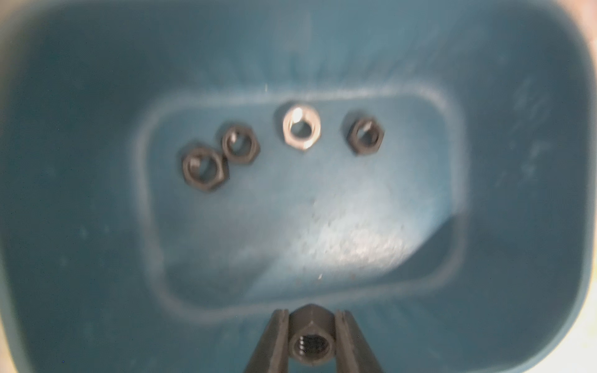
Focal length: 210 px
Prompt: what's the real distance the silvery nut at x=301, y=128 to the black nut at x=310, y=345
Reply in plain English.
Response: Between the silvery nut at x=301, y=128 and the black nut at x=310, y=345, the distance is 4.3 in.

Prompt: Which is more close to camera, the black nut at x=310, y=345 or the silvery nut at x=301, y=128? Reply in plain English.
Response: Comparing the black nut at x=310, y=345 and the silvery nut at x=301, y=128, the smaller distance from the camera belongs to the black nut.

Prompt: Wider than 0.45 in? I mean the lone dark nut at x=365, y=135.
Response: yes

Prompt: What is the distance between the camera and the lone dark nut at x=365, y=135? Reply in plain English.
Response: The z-distance from the camera to the lone dark nut at x=365, y=135 is 5.4 in.

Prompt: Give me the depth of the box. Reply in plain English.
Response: The box sits 3.9 in from the camera.

